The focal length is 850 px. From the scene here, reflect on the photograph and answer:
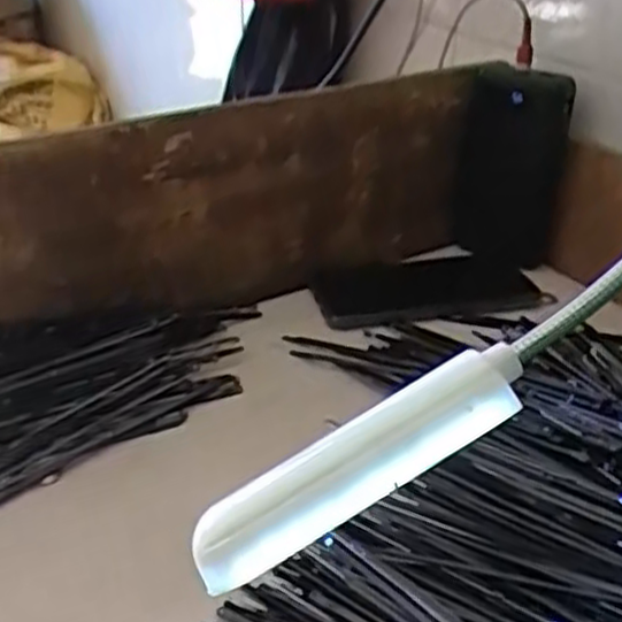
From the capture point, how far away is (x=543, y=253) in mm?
721

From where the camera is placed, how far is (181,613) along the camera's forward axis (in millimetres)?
406

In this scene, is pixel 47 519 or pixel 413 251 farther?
pixel 413 251

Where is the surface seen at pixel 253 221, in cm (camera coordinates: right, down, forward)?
(-4.3, -6.7, 63.9)

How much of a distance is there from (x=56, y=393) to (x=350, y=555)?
21.9cm

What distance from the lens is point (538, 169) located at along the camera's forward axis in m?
0.68

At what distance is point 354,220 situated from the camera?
0.69 meters

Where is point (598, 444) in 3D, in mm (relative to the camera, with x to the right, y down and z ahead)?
(155, 72, 469)

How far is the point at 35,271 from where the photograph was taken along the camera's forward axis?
0.55 metres

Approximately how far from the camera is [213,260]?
24.98 inches

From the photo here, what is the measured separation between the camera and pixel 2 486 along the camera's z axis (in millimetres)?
466

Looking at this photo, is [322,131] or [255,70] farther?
[255,70]

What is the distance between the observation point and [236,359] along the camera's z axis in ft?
1.91

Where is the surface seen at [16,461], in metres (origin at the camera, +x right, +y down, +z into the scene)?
(-0.170, 0.087, 0.483)

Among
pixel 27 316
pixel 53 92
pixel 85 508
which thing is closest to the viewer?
pixel 85 508

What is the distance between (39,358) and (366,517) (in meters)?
0.23

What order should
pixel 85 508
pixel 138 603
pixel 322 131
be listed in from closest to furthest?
pixel 138 603 → pixel 85 508 → pixel 322 131

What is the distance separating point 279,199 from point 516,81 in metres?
0.20

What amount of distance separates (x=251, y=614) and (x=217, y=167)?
1.034ft

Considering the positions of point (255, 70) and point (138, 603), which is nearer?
point (138, 603)

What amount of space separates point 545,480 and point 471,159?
317mm

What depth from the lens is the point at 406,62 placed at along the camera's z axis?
2.719 ft

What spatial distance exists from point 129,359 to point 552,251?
1.158 feet
